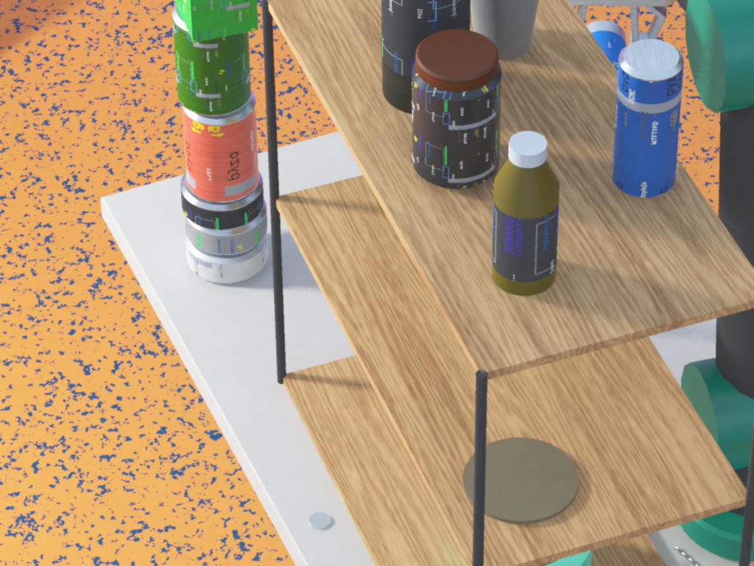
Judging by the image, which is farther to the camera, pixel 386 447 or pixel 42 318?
pixel 42 318

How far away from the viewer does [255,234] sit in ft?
10.639

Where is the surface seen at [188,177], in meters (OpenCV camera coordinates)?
(-0.192, -0.107, 3.202)

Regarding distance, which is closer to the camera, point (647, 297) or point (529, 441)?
point (647, 297)

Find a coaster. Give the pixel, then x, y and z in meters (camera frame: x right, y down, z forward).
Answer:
(524,480), at (0.127, 0.171, 2.711)

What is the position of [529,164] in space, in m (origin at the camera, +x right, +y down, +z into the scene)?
(0.119, -0.093, 2.463)

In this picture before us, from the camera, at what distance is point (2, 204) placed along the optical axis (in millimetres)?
4677

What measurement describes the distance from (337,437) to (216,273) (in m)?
0.264

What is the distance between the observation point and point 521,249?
250.8 cm

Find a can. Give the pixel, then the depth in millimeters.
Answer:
(222, 153), 3153 millimeters

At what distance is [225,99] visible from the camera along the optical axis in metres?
3.115

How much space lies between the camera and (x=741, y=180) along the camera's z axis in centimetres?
274.8

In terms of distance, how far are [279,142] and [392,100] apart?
206.6 cm

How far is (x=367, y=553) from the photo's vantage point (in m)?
2.987

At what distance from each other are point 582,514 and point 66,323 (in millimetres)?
1906

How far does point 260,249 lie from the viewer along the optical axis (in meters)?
3.260

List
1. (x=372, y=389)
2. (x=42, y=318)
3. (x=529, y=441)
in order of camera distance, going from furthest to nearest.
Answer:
(x=42, y=318), (x=372, y=389), (x=529, y=441)

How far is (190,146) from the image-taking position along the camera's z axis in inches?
124.62

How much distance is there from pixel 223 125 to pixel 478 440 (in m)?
0.711
